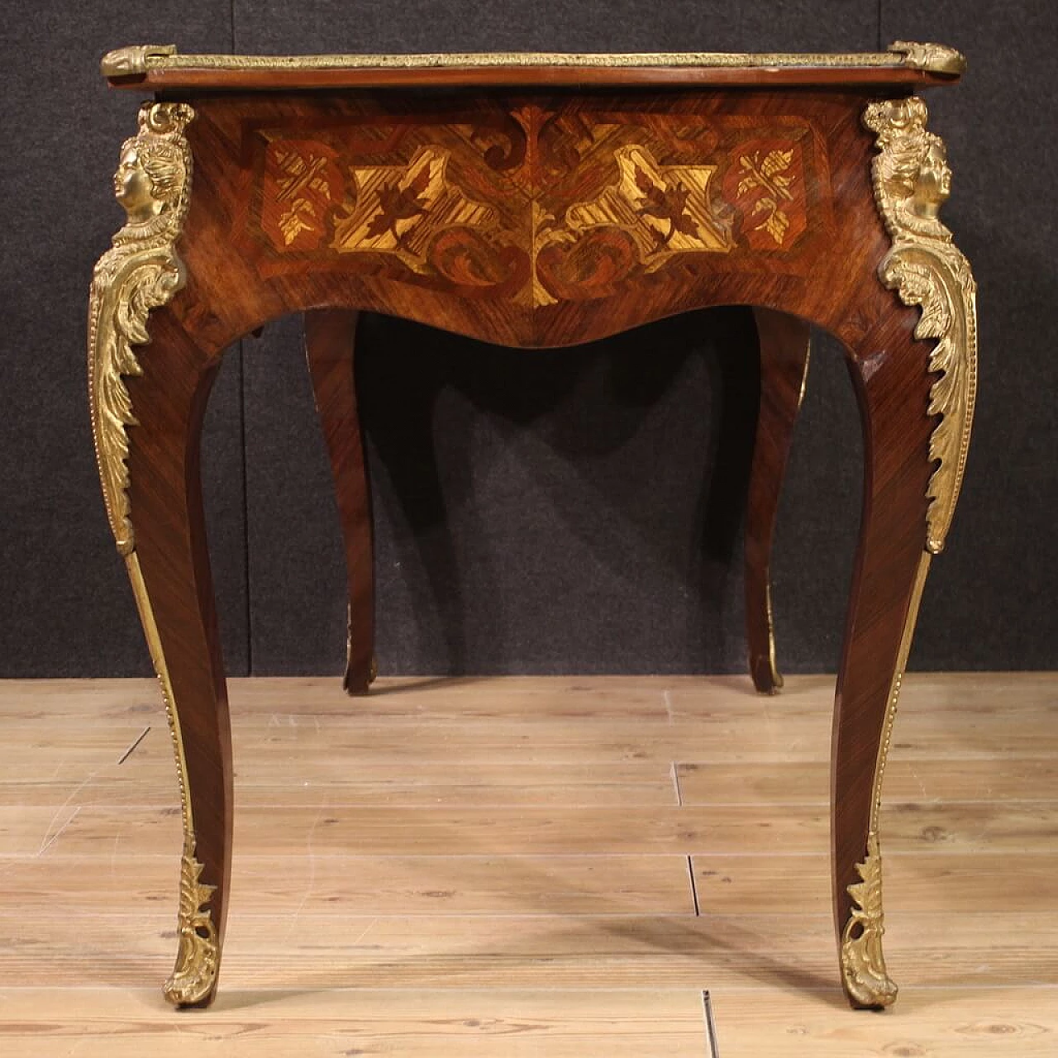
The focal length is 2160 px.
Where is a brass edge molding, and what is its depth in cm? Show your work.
Pixel: (559, 59)
Edge pixels: (102, 66), (959, 59)
Size in the image = √((959 - 102)² + (66 - 59)²) = 857 px
Actual size ≈ 68.6 cm
Distance from the camera = focal length · actual size / size in the image = 2160 · 68.6 / 857 = 172.9 cm
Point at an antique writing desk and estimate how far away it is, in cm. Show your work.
Pixel: (533, 272)
Edge pixels: (89, 339), (970, 316)
Size in the image = √((970 - 89)² + (339 - 316)²) = 881 px
Actual size ≈ 72.5 cm
Distance from the camera = focal length · actual size / size in the image = 2160 · 72.5 / 881 = 177.8 cm
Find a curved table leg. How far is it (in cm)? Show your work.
Pixel: (164, 509)
Edge pixels: (145, 102), (208, 998)
Size in the image = √((208 - 145)² + (998 - 102)²) = 898 px
Actual size ≈ 74.3 cm
Distance from the camera = focal length · actual size / size in the image = 2160 · 74.3 / 898 = 178.7 cm
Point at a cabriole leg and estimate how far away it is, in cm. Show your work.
Pixel: (895, 503)
Edge pixels: (857, 1005), (921, 104)
Size in the image = √((921 - 857)² + (1005 - 104)²) = 903 px
Actual size ≈ 74.8 cm
Distance from the camera = focal length · actual size / size in the image = 2160 · 74.8 / 903 = 178.9 cm
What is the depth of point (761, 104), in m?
1.76
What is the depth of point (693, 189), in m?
1.78
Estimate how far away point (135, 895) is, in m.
2.07
